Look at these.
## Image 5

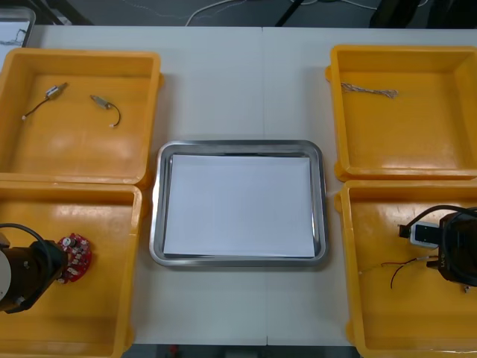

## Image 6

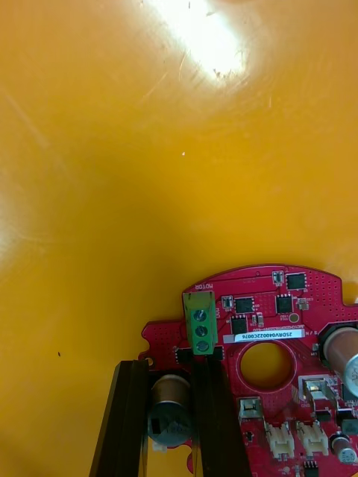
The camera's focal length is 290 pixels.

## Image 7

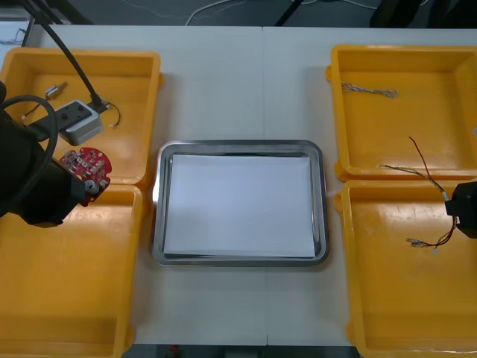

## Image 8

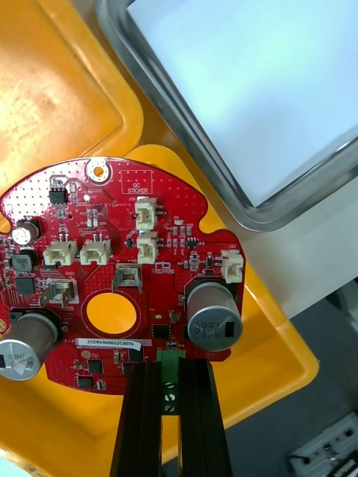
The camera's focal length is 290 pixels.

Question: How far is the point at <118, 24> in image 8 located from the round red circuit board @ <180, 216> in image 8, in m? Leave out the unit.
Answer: 0.208

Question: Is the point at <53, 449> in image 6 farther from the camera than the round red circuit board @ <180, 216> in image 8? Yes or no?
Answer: yes

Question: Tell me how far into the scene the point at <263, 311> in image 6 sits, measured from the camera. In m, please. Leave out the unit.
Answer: 0.100

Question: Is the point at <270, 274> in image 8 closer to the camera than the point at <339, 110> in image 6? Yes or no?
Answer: no

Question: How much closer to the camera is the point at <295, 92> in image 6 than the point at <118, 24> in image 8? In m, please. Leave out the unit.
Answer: 0.141

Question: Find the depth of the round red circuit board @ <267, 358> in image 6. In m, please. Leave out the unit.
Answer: 0.108

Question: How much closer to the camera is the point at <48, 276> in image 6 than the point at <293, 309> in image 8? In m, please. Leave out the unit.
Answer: 0.263

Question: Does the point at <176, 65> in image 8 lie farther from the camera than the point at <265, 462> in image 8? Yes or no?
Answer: no

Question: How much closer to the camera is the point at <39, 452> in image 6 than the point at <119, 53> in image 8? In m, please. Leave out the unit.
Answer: 0.107

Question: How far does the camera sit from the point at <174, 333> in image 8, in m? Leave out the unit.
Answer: 0.109

